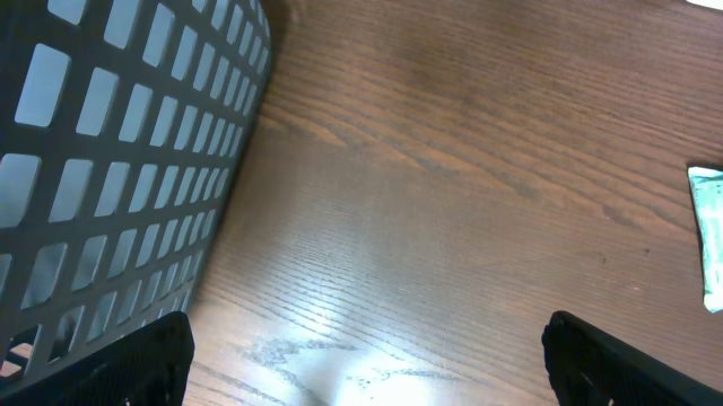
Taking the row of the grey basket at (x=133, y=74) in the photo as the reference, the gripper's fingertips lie below it.
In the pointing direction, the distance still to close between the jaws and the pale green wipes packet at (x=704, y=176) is 0.23 m.
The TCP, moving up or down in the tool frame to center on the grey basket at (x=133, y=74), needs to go 0.05 m up.
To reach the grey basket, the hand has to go left.
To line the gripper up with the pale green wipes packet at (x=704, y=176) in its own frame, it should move 0.30 m right and 0.05 m down.
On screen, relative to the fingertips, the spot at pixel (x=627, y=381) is lower.
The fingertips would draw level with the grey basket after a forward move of 0.10 m.
